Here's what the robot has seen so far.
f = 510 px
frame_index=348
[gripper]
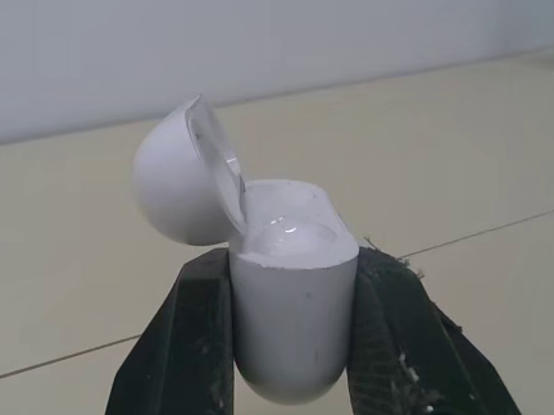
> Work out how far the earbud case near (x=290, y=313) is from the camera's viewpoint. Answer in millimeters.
Close to 76 millimetres.
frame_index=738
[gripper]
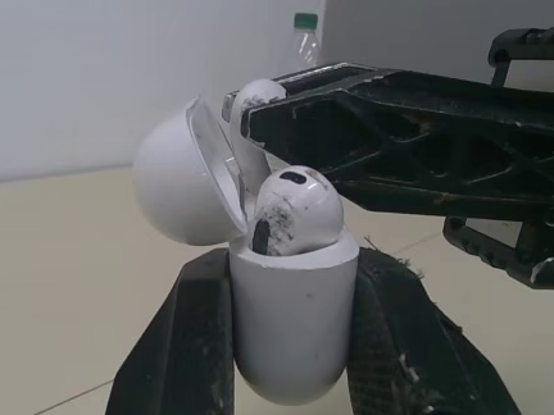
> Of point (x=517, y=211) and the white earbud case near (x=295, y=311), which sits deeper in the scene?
Point (x=517, y=211) is farther.
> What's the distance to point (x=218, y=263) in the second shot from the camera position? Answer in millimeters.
82 millimetres, roughly.
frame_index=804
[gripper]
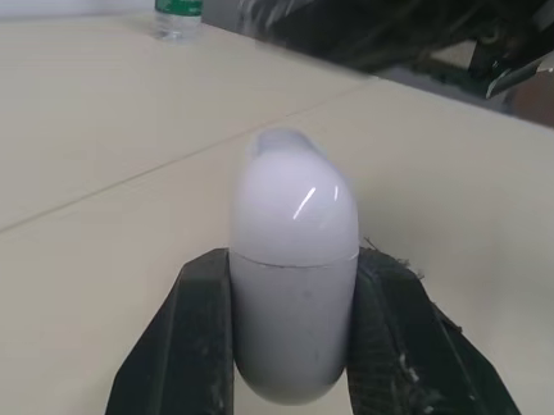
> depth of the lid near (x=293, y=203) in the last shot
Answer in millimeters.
It's about 74 millimetres away.
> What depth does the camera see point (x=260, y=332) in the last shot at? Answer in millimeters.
The camera is 76 millimetres from point (x=260, y=332) in the last shot.
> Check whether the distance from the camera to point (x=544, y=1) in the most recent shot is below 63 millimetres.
no
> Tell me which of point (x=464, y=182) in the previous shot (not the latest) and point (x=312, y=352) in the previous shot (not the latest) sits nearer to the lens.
Going with point (x=312, y=352) in the previous shot (not the latest).
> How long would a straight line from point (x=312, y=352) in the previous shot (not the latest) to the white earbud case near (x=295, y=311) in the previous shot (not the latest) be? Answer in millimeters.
About 8 millimetres, straight-line.
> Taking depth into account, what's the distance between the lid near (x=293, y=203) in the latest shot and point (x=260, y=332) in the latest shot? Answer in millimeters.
Best guess: 20 millimetres.
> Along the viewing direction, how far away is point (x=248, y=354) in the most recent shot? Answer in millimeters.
Its depth is about 79 millimetres.
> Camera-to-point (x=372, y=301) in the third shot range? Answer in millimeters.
72 millimetres from the camera.
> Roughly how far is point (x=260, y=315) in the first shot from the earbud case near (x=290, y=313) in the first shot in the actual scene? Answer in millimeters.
It comes to 5 millimetres.
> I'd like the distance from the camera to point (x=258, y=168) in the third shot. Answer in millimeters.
79 millimetres from the camera.
